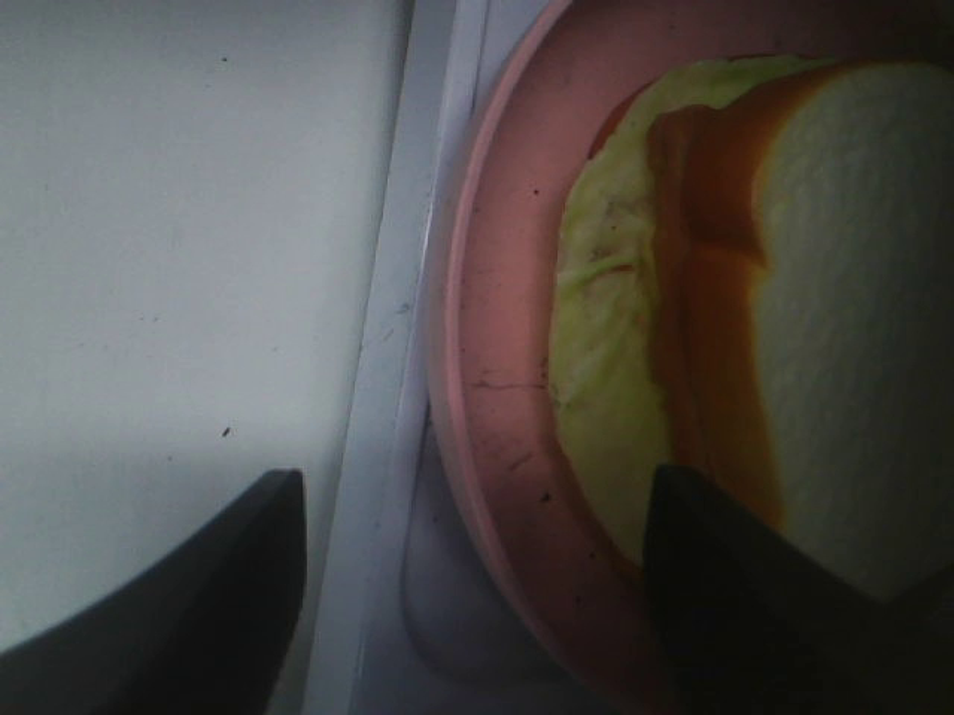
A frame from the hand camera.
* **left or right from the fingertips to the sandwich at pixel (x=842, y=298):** right
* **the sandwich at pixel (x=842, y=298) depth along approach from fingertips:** 2.7 inches
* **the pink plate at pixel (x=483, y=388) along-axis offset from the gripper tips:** 2.4 inches
